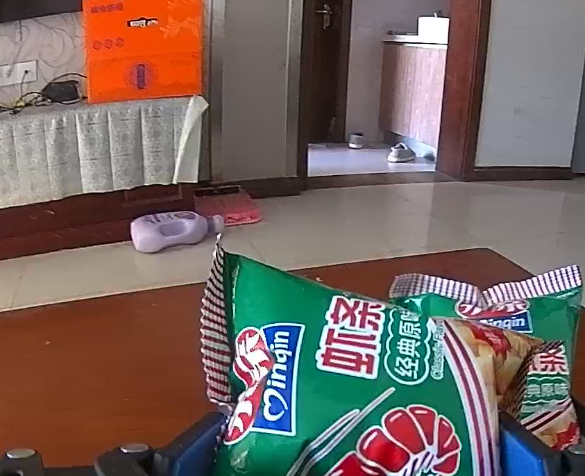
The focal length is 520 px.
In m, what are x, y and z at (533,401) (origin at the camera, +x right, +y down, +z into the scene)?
(0.103, 0.070, 0.197)

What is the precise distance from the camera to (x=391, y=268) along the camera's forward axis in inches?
19.04

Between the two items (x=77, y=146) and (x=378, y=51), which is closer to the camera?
(x=77, y=146)

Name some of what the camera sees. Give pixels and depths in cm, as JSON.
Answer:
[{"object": "green shrimp-chip bag", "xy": [347, 393], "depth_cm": 11.4}]

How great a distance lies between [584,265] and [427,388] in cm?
186.2

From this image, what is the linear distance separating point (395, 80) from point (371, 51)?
0.311m

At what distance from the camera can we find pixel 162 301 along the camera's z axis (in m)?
0.427

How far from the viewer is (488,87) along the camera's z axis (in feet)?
8.436

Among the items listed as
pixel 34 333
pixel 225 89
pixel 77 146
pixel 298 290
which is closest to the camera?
pixel 298 290

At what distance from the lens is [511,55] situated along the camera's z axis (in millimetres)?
2549

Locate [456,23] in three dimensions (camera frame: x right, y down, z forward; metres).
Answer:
(0.847, -1.186, 2.537)

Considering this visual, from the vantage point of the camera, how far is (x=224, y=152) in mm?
2197

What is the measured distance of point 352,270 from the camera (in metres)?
0.479

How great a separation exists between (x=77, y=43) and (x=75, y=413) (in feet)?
6.494

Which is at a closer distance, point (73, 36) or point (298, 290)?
point (298, 290)

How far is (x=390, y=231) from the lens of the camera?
192.8 cm

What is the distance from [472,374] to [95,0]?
5.639 feet

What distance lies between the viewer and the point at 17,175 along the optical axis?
5.213ft
